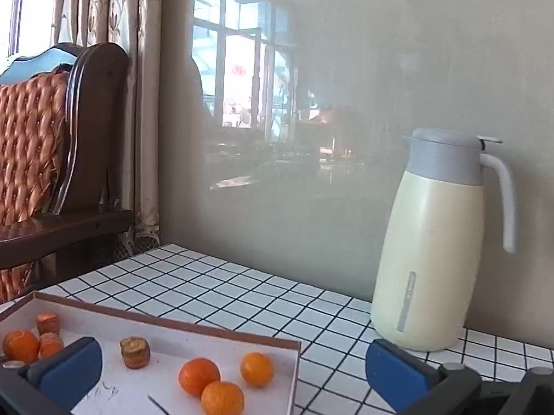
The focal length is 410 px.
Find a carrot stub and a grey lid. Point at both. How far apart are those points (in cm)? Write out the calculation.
Carrot stub: at (134, 351), depth ≈ 41.8 cm
Grey lid: at (446, 158), depth ≈ 42.1 cm
Gap across the image ≈ 41.0 cm
Depth gap = 42.1 − 41.8 = 0.3 cm
Total distance = √(gap across the image² + depth gap²) = √(41.0² + 0.3²) = 41.0 cm
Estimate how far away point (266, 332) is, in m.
0.526
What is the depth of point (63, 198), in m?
0.721
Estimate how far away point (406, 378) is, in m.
0.107
